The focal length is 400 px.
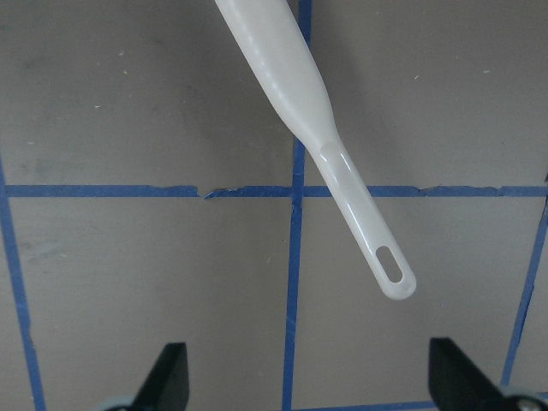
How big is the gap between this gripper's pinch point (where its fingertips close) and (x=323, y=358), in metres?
0.253

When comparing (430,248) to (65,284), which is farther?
(430,248)

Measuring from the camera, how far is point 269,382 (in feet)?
1.300

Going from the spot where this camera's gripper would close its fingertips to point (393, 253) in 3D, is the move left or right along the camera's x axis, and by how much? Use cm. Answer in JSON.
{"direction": "right", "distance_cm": 7.0}

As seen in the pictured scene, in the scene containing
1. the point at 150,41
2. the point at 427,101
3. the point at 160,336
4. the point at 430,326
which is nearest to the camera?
the point at 150,41

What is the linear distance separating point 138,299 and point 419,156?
0.903 ft

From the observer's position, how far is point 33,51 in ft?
0.936

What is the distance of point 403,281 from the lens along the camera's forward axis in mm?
276

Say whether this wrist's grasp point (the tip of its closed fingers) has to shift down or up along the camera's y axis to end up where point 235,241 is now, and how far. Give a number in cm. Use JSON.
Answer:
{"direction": "up", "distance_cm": 2.8}

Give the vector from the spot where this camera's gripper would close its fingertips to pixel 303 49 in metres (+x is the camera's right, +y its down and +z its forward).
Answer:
(0.006, -0.158, 0.093)

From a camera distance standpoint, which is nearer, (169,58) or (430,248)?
(169,58)

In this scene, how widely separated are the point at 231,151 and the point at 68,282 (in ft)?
0.595

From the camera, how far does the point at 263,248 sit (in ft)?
1.152

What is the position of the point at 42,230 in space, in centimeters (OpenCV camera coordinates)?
(-19.1, 2.0, 32.6)

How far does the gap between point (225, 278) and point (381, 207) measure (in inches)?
5.98

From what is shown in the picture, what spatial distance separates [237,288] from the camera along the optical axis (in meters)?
0.360

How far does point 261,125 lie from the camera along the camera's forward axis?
318mm

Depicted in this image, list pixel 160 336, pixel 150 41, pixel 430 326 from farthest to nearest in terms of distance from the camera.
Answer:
pixel 430 326 > pixel 160 336 > pixel 150 41

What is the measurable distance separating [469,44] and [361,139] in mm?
111

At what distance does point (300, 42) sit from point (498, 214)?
0.246 m

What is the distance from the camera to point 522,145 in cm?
34.6

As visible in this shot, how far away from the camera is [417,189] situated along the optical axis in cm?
34.8

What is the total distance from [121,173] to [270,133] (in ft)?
0.406

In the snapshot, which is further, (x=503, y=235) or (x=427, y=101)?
(x=503, y=235)

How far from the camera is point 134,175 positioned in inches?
12.60

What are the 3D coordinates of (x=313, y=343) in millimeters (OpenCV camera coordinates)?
(38, 134, 387)

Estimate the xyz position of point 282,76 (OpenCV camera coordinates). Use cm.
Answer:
(0.5, -8.4, 25.6)
